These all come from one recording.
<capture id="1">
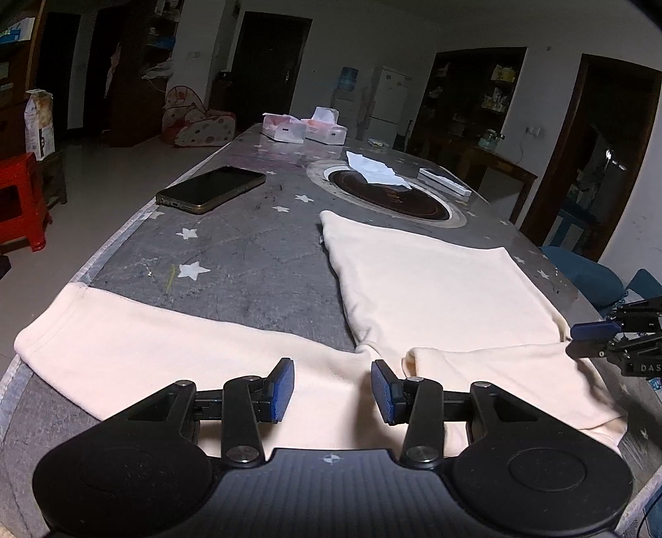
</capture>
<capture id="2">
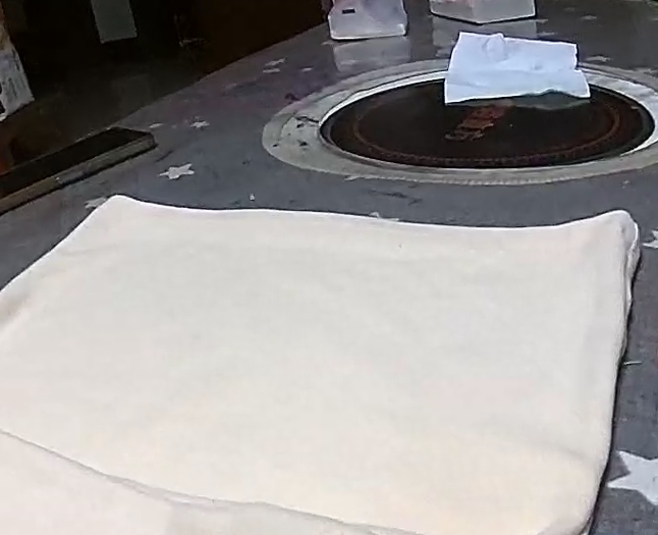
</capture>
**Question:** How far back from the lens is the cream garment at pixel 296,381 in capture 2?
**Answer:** 0.259 metres

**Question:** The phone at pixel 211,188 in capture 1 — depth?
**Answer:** 0.351 metres

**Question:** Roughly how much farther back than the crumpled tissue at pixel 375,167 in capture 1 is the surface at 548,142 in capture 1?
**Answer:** 1.242 metres

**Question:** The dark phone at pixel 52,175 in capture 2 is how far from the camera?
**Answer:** 0.522 metres

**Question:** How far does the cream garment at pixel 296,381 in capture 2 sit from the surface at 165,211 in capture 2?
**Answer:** 0.181 metres

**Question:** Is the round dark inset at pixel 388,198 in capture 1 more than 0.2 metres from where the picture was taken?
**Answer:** Yes

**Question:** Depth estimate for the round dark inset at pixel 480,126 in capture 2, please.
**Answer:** 0.514 metres

